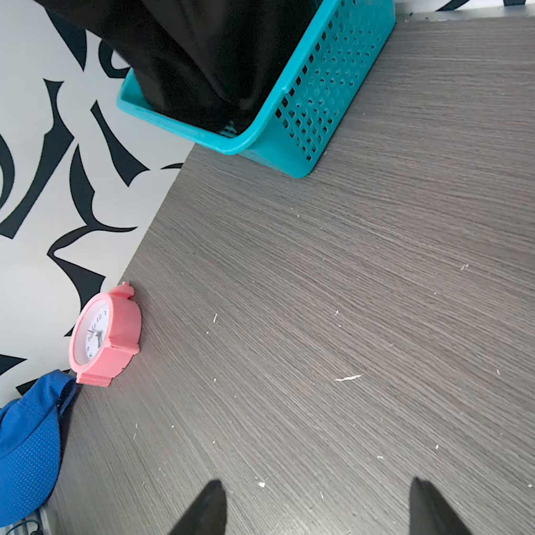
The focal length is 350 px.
Q1. If the pink alarm clock were slid sideways to the nearer side edge of the photo, which edge would it reach, left or right?
A1. left

Q2. Is the gripper's horizontal pixel coordinate larger or smaller than the pink alarm clock's, when x is measured from the right edge of the camera image?
A2. smaller

